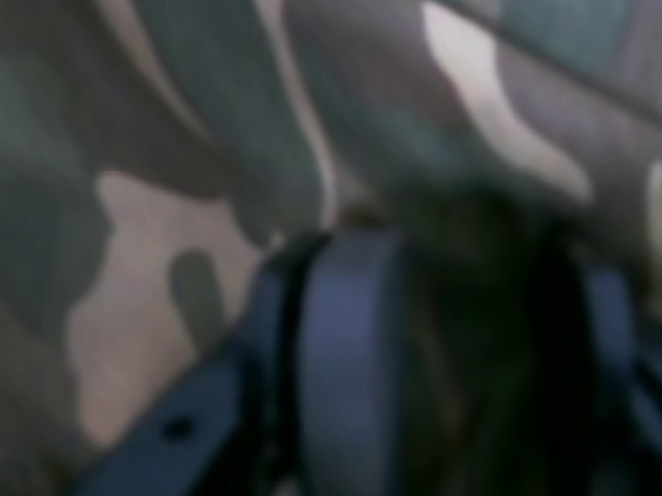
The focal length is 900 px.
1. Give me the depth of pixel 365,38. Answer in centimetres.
From the viewpoint of this photo, pixel 365,38 is 10.7 cm away.
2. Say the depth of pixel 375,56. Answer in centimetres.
Measured from the camera, pixel 375,56 is 10.8 cm away.
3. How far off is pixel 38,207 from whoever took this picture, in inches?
Looking through the camera, pixel 38,207 is about 5.0 in away.
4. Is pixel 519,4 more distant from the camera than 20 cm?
no
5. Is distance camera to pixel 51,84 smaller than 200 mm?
yes
